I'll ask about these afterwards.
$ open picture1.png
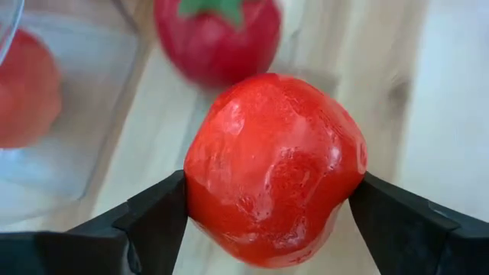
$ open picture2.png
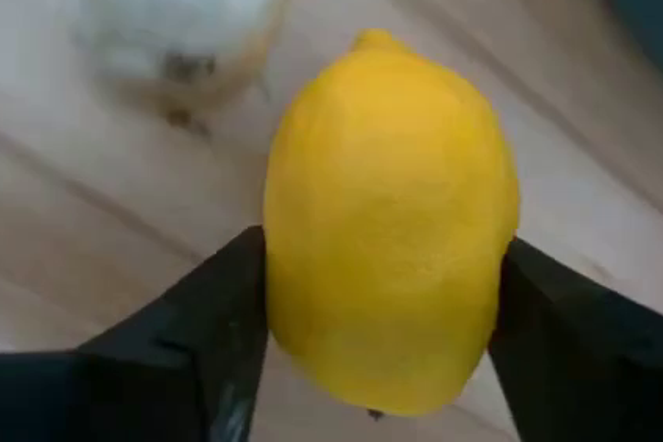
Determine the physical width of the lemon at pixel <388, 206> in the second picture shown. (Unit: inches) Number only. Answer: 1.7
